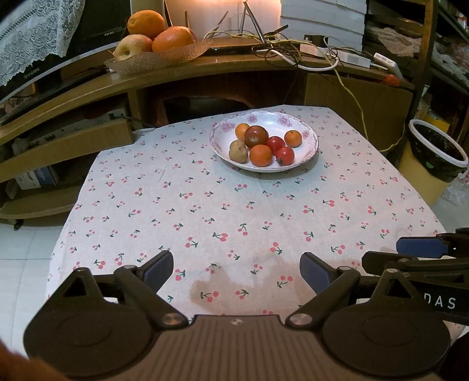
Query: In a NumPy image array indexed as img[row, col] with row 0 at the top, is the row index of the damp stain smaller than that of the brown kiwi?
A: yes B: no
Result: B
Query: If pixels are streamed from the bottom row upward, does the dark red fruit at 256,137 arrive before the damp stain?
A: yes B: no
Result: B
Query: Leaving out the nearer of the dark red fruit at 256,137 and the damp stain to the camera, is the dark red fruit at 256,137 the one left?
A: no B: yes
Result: B
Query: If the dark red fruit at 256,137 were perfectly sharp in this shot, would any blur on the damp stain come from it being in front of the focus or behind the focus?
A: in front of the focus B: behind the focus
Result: A
